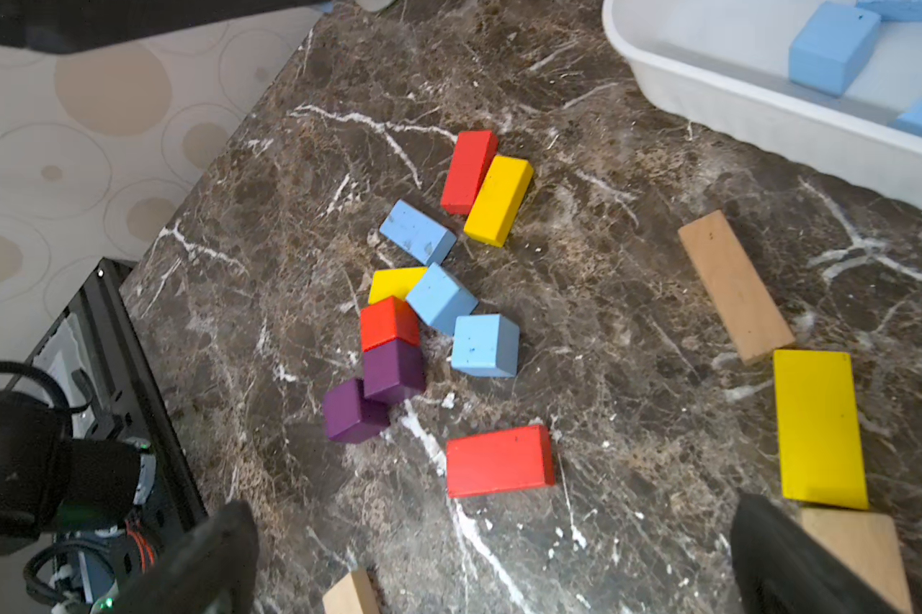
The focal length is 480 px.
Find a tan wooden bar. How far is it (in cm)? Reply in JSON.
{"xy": [736, 286], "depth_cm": 24.8}
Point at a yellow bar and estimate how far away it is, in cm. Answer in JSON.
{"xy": [818, 425], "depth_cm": 21.2}
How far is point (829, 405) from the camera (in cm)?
21.2
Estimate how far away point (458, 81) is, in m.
0.43
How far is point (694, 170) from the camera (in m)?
0.30
